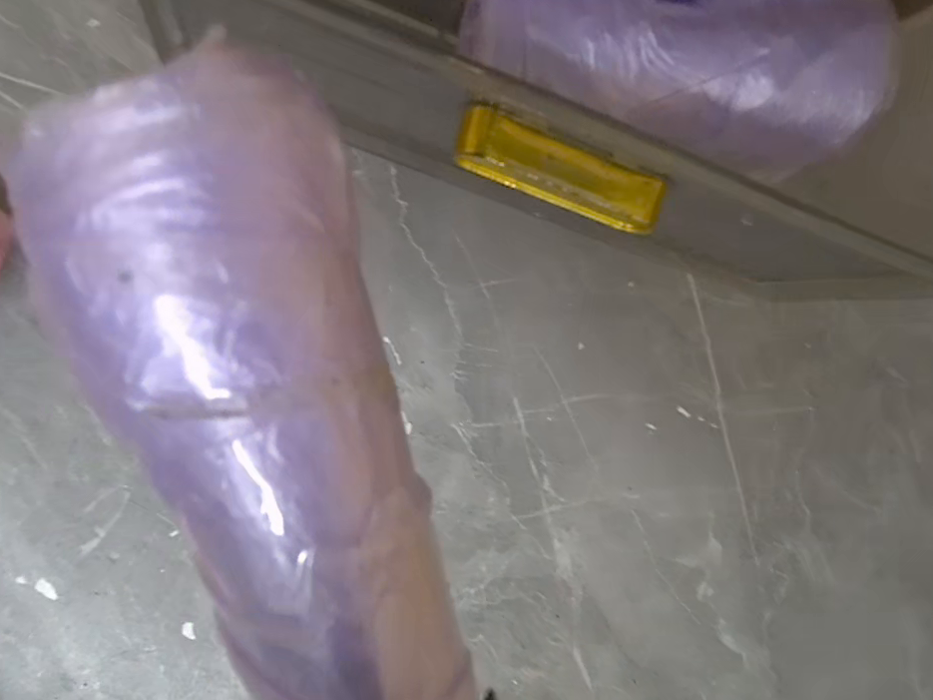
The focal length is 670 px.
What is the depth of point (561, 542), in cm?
30.0
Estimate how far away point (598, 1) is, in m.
0.161
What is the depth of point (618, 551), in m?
0.306
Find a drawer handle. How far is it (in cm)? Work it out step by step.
Location: (512, 154)
Endpoints: (460, 131), (659, 211)
Size in the image = √((659 − 460)² + (211 − 131)²) = 214 px
Real size ≈ 5.1 cm
Distance from the camera = focal length × real size / size in the image = 670 × 5.1 / 214 = 16.0 cm
